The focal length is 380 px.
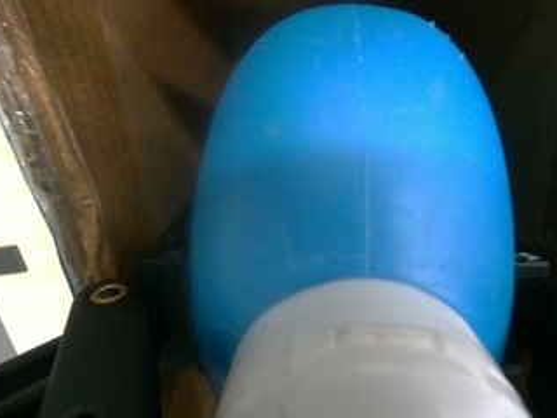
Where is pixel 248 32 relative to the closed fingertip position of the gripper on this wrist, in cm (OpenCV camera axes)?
(-2.8, -9.5, 7.3)

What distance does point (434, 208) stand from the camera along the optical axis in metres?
0.066

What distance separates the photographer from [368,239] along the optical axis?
65 mm

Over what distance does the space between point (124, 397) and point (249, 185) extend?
0.127 feet

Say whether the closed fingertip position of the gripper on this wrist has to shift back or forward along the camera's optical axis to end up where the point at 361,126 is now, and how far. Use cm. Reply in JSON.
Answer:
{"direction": "back", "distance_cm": 4.7}

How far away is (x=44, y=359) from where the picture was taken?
72 millimetres

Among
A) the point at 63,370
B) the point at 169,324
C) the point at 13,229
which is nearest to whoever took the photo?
the point at 63,370

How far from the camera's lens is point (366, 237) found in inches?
2.56

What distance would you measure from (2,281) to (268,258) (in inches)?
11.79

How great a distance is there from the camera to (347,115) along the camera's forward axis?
67mm

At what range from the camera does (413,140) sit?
6.7 centimetres

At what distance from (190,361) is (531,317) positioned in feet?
0.239

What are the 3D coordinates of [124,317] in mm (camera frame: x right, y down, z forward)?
(-27, 19, 66)

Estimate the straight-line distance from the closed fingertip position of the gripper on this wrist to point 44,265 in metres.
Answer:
0.247

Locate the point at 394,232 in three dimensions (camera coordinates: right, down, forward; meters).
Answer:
(0.020, 0.004, 0.065)

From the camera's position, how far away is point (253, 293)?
0.068 m

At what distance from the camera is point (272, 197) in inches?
2.69

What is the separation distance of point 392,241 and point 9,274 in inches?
12.17

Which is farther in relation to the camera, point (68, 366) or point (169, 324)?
point (169, 324)

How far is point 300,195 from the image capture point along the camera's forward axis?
0.067 metres

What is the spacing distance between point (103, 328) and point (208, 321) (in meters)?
0.018

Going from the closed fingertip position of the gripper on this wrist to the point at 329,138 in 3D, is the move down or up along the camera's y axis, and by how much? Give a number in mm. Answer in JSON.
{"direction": "up", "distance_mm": 20}

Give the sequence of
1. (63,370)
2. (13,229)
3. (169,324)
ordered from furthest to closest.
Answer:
(13,229)
(169,324)
(63,370)

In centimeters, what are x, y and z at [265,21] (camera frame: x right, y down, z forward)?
(-0.6, -9.2, 18.6)

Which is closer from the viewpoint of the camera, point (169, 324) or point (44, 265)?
point (169, 324)

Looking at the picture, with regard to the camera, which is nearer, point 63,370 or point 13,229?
point 63,370
